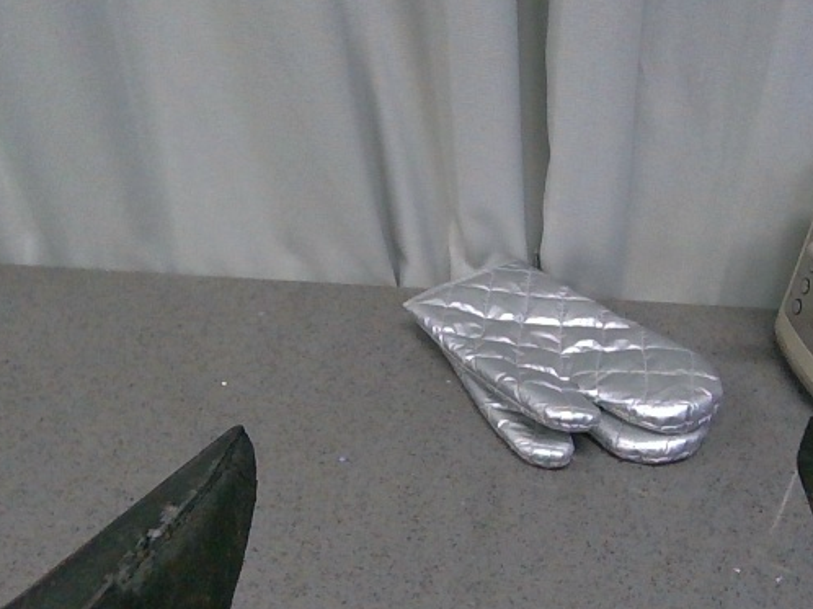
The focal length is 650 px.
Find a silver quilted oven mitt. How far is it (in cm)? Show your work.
Location: (559, 361)
Endpoints: (409, 301), (694, 450)
Apparent span = √((694 - 409)² + (450 - 301)²) = 322 px
Physical span ≈ 27.5 cm
Depth = focal length × physical span / apparent span = 650 × 27.5 / 322 = 55.5 cm
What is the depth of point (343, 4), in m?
0.556
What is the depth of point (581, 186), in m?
0.608
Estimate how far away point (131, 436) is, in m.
0.499
